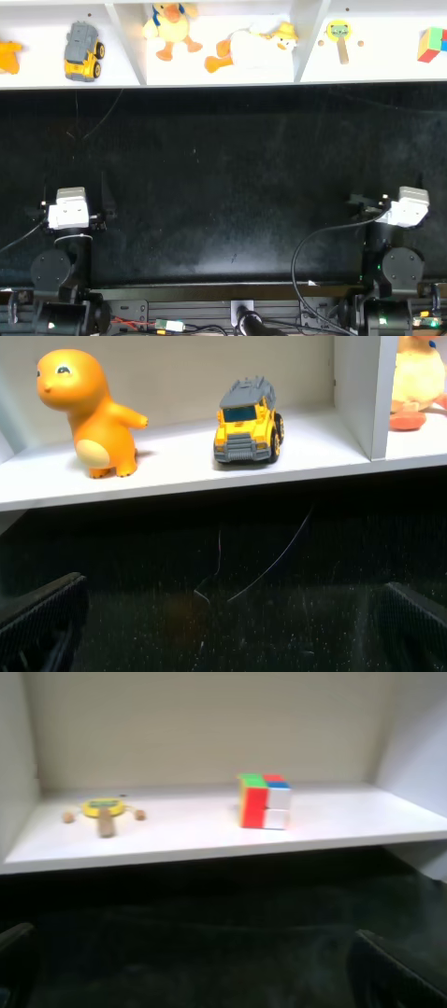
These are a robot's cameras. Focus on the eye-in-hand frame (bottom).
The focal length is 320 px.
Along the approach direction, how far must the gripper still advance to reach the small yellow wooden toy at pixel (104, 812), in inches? Around 10.3 in
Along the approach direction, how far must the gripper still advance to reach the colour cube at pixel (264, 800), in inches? Around 10.3 in
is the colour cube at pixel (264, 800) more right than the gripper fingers Yes
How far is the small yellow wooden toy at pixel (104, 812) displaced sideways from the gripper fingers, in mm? Left by 108 mm
